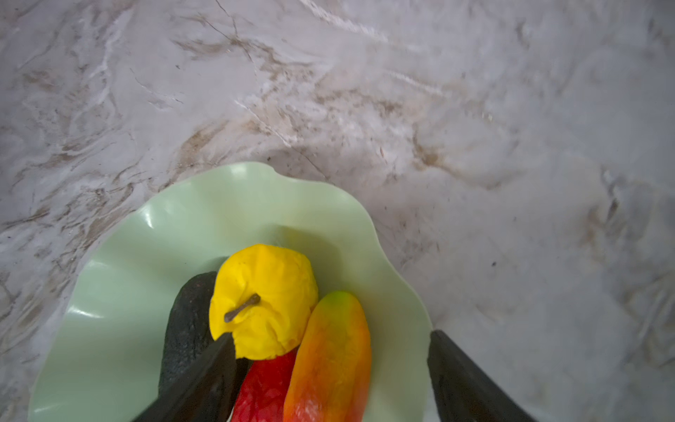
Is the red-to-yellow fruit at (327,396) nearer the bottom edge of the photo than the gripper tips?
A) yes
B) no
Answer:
A
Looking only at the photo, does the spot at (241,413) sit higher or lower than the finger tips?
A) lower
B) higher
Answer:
A
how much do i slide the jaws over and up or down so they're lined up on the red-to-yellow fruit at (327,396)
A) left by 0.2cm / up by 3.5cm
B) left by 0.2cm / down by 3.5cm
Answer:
B
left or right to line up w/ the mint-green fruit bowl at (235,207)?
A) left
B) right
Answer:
A
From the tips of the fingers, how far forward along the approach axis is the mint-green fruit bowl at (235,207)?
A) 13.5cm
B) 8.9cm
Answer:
B
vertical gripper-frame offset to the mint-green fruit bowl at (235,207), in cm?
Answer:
Up by 1.3cm
